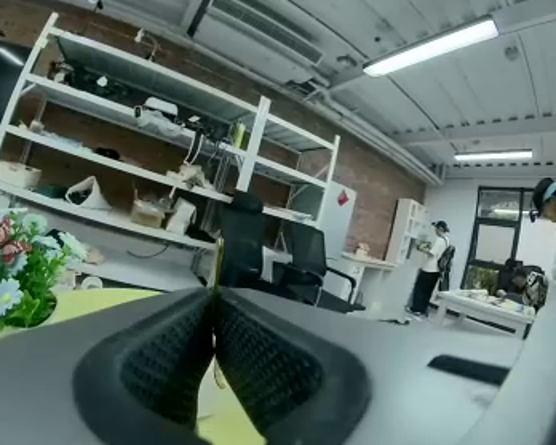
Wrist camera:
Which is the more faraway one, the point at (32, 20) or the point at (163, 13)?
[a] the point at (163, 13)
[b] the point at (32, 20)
a
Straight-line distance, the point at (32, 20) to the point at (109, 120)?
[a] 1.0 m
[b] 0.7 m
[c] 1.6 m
c
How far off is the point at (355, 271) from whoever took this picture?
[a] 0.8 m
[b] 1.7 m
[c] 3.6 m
c
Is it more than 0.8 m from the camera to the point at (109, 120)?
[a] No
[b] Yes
b
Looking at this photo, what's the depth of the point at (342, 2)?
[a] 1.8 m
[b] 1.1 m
a
